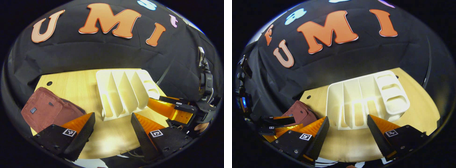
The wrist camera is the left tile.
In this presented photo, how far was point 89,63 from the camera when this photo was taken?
54.9 centimetres

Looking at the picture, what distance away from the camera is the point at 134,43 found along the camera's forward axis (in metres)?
0.464

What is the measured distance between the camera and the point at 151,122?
90 millimetres

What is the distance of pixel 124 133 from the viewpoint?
29.6cm

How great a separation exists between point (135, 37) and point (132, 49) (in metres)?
0.121

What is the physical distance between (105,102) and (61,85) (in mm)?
341

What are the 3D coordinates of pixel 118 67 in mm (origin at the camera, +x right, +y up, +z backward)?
(66, 183, -715)

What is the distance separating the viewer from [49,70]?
450mm

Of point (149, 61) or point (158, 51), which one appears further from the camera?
point (149, 61)

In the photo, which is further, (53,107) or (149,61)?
(149,61)

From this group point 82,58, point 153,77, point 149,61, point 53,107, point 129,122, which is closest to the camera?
point 53,107

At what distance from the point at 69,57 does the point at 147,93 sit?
1.814 feet

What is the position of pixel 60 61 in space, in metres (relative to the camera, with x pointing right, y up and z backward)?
(-0.379, 0.186, -0.424)

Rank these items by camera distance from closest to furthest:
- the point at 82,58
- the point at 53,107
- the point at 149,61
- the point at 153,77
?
1. the point at 53,107
2. the point at 82,58
3. the point at 149,61
4. the point at 153,77

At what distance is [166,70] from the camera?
2.851 feet

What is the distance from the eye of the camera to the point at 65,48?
0.345 metres

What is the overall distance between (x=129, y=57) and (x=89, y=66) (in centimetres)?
35.1

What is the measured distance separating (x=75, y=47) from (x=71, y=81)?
0.276 meters

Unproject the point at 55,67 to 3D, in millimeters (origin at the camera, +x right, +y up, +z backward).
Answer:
(-452, 153, -448)

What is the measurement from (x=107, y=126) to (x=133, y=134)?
0.485ft

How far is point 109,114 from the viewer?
0.365 meters

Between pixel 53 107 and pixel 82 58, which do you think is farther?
pixel 82 58

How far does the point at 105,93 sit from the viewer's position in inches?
18.78
